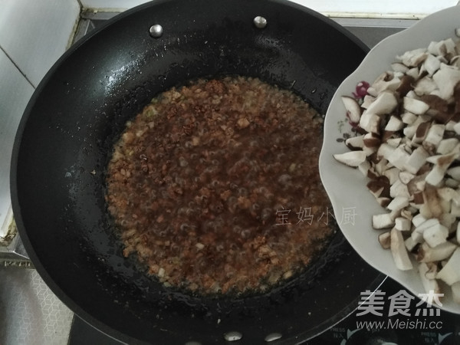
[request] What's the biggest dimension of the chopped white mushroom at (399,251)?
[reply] 0.027 meters
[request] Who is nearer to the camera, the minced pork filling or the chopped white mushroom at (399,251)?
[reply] the chopped white mushroom
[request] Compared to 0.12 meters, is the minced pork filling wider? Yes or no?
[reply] yes
